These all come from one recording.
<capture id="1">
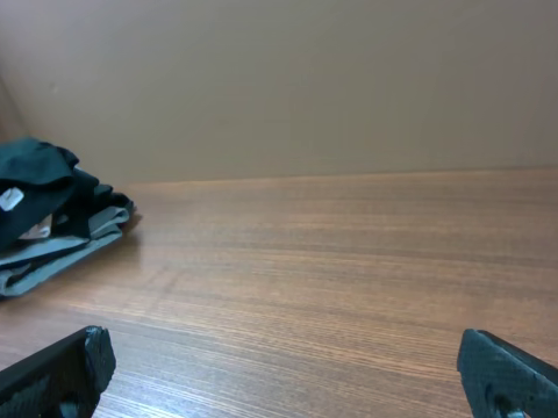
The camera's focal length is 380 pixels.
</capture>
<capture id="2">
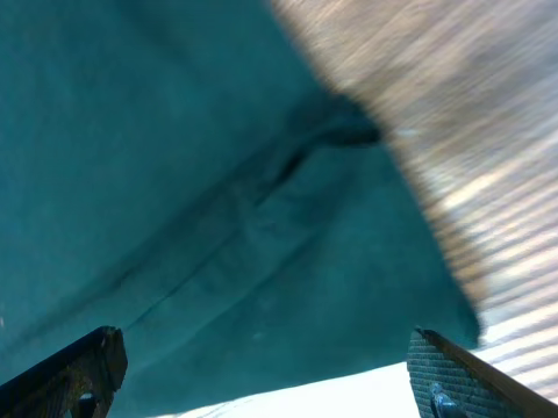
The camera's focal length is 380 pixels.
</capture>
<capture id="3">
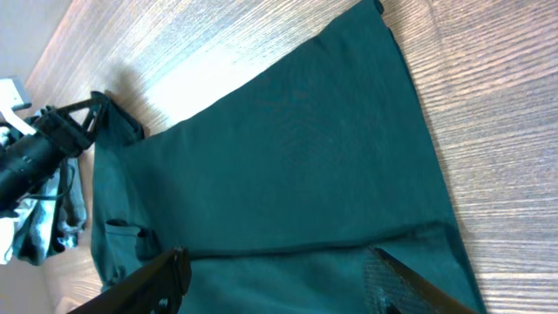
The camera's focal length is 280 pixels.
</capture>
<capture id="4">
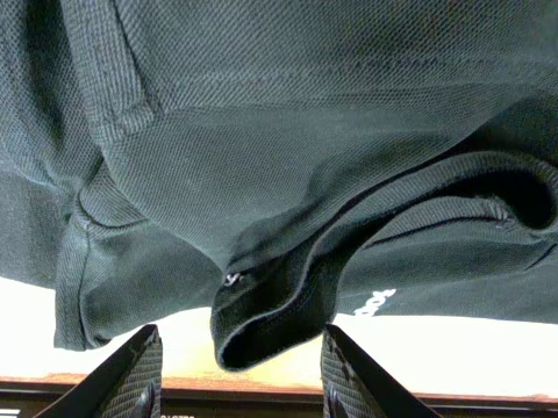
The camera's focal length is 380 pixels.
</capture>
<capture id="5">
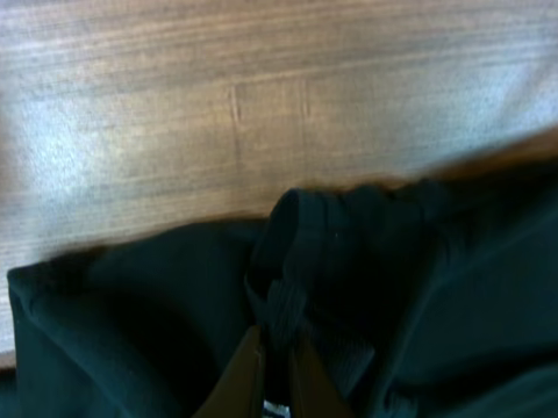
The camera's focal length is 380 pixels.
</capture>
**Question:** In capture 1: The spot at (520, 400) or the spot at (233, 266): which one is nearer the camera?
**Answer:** the spot at (520, 400)

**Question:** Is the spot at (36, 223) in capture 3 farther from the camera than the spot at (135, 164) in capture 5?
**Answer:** yes

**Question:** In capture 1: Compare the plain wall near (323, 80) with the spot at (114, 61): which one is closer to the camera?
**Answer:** the plain wall near (323, 80)

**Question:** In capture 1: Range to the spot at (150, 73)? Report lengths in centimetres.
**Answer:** roughly 69.5 cm

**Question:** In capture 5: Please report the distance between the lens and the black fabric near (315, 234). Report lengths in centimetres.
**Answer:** roughly 20.1 cm

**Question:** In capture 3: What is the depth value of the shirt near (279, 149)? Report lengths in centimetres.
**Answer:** roughly 28.2 cm

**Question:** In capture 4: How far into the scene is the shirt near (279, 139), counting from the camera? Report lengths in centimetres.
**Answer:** roughly 10.4 cm

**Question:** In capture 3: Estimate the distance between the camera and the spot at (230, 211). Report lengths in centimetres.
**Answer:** roughly 33.3 cm

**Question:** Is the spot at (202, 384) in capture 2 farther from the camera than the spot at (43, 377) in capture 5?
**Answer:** yes

